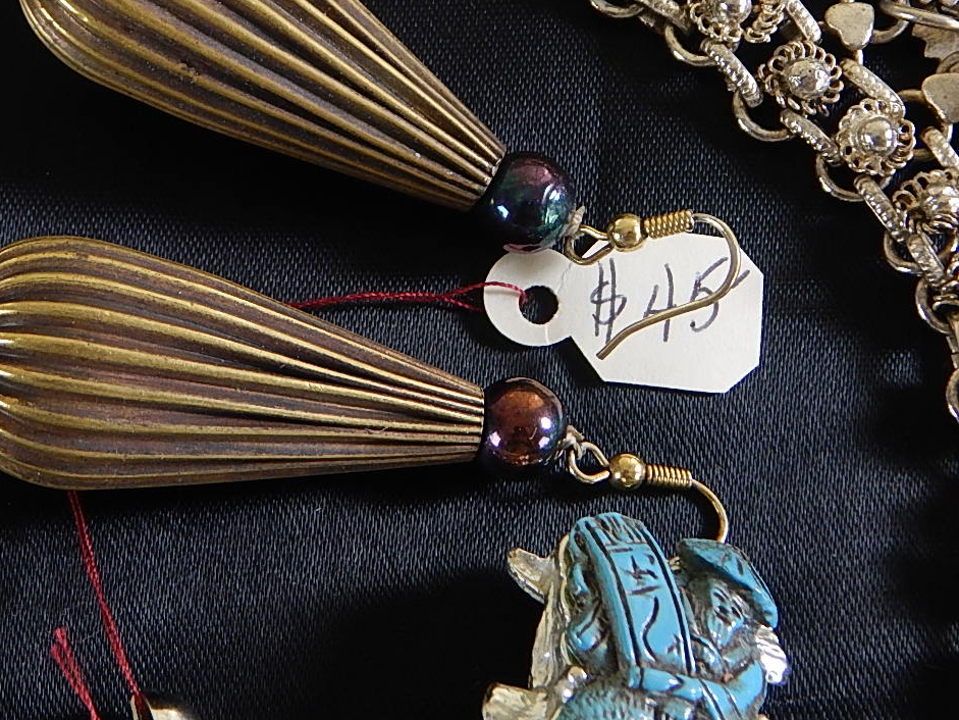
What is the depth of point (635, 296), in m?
0.275
